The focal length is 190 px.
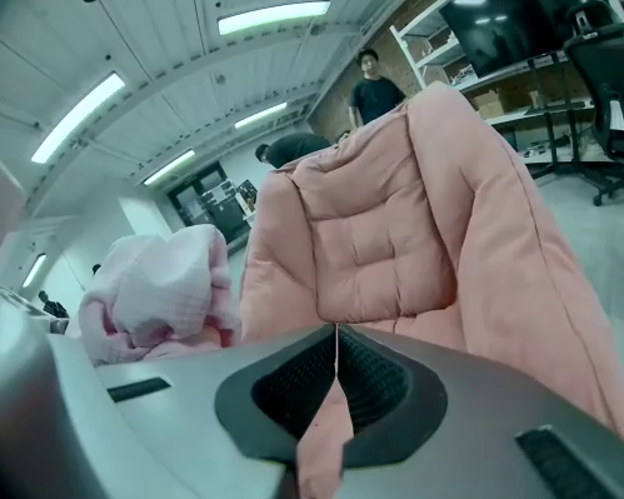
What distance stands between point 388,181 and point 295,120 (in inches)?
208.07

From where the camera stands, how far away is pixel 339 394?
317 mm

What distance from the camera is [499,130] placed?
1.203m

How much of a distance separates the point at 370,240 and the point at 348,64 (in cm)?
413.7

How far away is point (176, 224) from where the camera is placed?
4.429m

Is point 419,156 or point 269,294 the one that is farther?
point 269,294

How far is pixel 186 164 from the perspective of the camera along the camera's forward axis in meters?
3.836

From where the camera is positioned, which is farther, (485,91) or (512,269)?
(485,91)

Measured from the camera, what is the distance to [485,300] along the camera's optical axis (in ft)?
0.541

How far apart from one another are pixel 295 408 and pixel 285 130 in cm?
560.4

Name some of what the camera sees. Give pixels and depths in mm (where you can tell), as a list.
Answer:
- person (377, 89)
- dark monitor (527, 0)
- armchair (377, 231): 444 mm
- cloth (158, 289)

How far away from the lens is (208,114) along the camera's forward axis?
293.7 centimetres

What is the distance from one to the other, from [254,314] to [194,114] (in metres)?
3.918

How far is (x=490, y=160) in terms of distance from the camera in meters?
0.188

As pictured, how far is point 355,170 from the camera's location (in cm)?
44.2

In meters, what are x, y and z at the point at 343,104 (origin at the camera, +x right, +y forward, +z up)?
(0.610, 3.482, 3.215)

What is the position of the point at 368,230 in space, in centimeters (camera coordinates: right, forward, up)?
(14.1, 45.9, 4.7)

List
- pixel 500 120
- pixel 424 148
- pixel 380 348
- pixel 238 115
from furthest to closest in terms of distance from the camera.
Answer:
pixel 238 115
pixel 500 120
pixel 424 148
pixel 380 348
